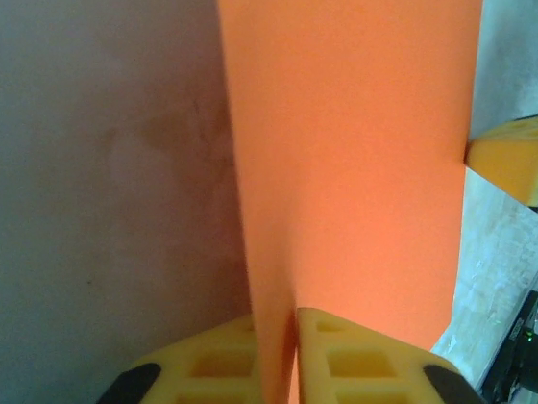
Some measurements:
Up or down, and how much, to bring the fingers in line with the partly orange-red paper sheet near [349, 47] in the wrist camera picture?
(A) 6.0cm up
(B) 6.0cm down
A
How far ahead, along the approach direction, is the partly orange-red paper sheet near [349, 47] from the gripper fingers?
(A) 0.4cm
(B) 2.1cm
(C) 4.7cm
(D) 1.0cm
C
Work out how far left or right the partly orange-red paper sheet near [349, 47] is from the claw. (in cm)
1.6cm right.
